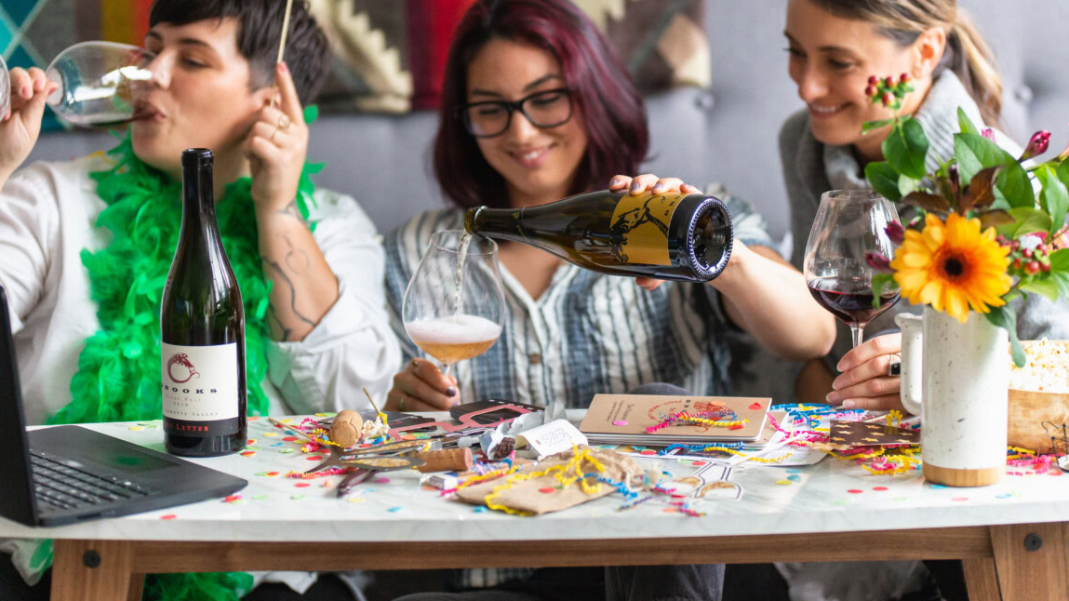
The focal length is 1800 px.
<question>Give an estimate of the distance between the wine glass at (72, 80) and the flower bouquet at (1008, 216). [meters] Leave out the unit.</question>
<answer>1.14</answer>
<question>Check: the wine bottle at (203, 329) nearer than 1.1 m to camera? True or false?</question>
<answer>false</answer>
<question>is the flower bouquet further away than 3 m from cam
True or false?</question>
<answer>false</answer>
